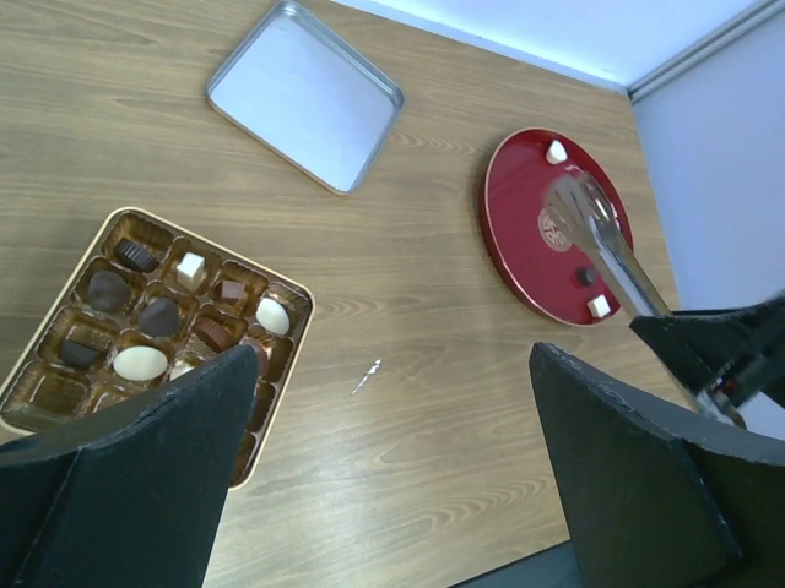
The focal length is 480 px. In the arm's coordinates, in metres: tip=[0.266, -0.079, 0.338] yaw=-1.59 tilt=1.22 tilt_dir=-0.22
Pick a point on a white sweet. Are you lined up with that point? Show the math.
White sweet: at (137, 364)
Going straight down, the gripper lands at: (220, 411)
Error right in the image: about -0.072 m
Error up in the image: about 0.034 m
Image right, in the arm's axes = (cos(yaw), sin(yaw)) = (cos(-1.59), sin(-1.59)) = (-0.019, -1.000)
Image up, in the arm's axes = (-sin(yaw), cos(yaw)) = (1.000, -0.019)
Move = error right * image right + error up * image up = -0.072 * (-0.019, -1.000) + 0.034 * (1.000, -0.019) = (0.035, 0.071) m
Target = tip + move = (0.266, -0.079) + (0.035, 0.071) = (0.301, -0.008) m
Distance to move = sqrt(0.035^2 + 0.071^2) = 0.079 m
Lined up (within 0.02 m)? 0.079 >= 0.02, so no
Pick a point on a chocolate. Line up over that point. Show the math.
Chocolate: at (107, 290)
Going straight down, the gripper lands at: (220, 411)
Error right in the image: about -0.102 m
Error up in the image: about 0.090 m
Image right, in the arm's axes = (cos(yaw), sin(yaw)) = (cos(-1.59), sin(-1.59)) = (-0.019, -1.000)
Image up, in the arm's axes = (-sin(yaw), cos(yaw)) = (1.000, -0.019)
Move = error right * image right + error up * image up = -0.102 * (-0.019, -1.000) + 0.090 * (1.000, -0.019) = (0.092, 0.100) m
Target = tip + move = (0.266, -0.079) + (0.092, 0.100) = (0.358, 0.021) m
Distance to move = sqrt(0.092^2 + 0.100^2) = 0.136 m
Lined up to begin with (within 0.02 m)? 0.136 >= 0.02, so no
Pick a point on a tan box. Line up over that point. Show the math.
Tan box: at (44, 392)
Going straight down, the gripper lands at: (220, 411)
Error right in the image: about -0.132 m
Error up in the image: about 0.009 m
Image right, in the arm's axes = (cos(yaw), sin(yaw)) = (cos(-1.59), sin(-1.59)) = (-0.019, -1.000)
Image up, in the arm's axes = (-sin(yaw), cos(yaw)) = (1.000, -0.019)
Move = error right * image right + error up * image up = -0.132 * (-0.019, -1.000) + 0.009 * (1.000, -0.019) = (0.012, 0.132) m
Target = tip + move = (0.266, -0.079) + (0.012, 0.132) = (0.278, 0.053) m
Distance to move = sqrt(0.012^2 + 0.132^2) = 0.133 m
Lined up to begin with (within 0.02 m)? 0.133 >= 0.02, so no
